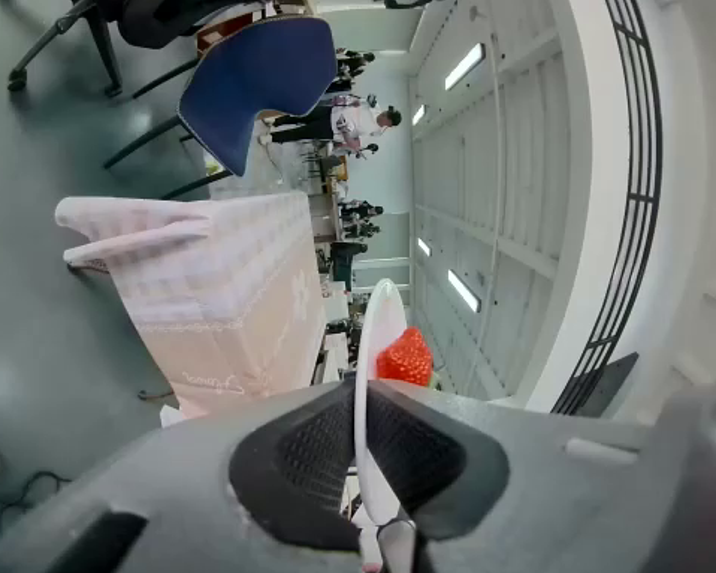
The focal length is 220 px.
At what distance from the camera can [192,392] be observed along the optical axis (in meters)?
0.474

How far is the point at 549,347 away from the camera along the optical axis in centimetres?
155.0

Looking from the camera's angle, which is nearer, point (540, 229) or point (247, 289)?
point (247, 289)

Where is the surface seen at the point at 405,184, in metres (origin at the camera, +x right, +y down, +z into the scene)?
(1.101, -2.341, 4.817)

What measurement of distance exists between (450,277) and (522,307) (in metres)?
1.556

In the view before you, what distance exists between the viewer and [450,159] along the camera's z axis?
359.9 centimetres

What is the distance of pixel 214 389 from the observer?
45.3 cm

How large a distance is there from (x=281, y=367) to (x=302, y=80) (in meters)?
1.017

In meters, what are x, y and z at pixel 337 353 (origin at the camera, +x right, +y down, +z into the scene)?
(-0.214, 0.689, 2.260)

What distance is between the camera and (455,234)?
3.962 metres

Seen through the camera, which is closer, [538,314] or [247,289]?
[247,289]

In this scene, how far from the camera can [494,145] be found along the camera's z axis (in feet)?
7.593

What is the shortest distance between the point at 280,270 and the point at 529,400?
8.397ft

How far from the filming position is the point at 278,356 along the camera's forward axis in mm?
542

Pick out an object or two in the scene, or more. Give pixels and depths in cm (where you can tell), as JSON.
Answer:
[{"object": "plate", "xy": [371, 373]}, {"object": "strawberries", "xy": [404, 361], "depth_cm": 12.5}]

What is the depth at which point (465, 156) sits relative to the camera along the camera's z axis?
120.75 inches

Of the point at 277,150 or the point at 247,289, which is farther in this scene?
the point at 277,150

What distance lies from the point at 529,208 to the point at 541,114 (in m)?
0.949
